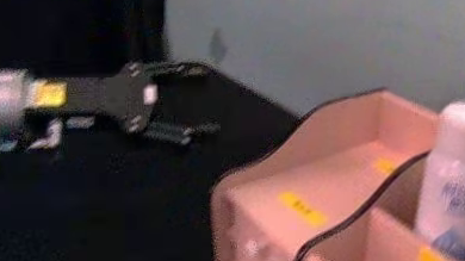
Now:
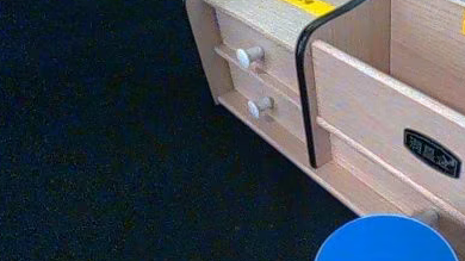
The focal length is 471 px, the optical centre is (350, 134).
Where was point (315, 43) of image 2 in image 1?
[310, 256]
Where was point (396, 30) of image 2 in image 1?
[371, 244]
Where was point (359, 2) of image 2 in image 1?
[345, 226]
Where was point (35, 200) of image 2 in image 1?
out of view
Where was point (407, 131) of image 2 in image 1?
out of view
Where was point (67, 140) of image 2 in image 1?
out of view
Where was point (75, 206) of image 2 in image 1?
out of view
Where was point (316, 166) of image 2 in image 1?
out of view
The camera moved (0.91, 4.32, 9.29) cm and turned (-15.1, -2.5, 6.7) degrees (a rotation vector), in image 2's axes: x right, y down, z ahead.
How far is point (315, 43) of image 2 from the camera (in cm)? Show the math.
Match in image 1: (310, 256)
Lens distortion: small
With the camera's turn undone = (310, 256) rotated by (15.1, 2.5, -6.7) degrees = (339, 132)
Disparity in y = 132 - 43 = 89 px
Pixels from centre = 132 - 134 = -2 px
Depth = (focal length * move down - pixels from centre * move ahead) / disparity = (471 * 4.32 - (-2) * 9.29) / 89 = (2034.72 - (-18.58)) / 89 = 2053.3 / 89 = 23.1 cm
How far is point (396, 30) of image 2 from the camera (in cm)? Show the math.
Match in image 1: (371, 244)
Lens distortion: small
With the camera's turn undone = (371, 244) rotated by (15.1, 2.5, -6.7) degrees = (396, 114)
Disparity in y = 114 - 30 = 84 px
Pixels from centre = 114 - 134 = -20 px
Depth = (focal length * move down - pixels from centre * move ahead) / disparity = (471 * 4.32 - (-20) * 9.29) / 84 = (2034.72 - (-185.8)) / 84 = 2220.52 / 84 = 26.4 cm
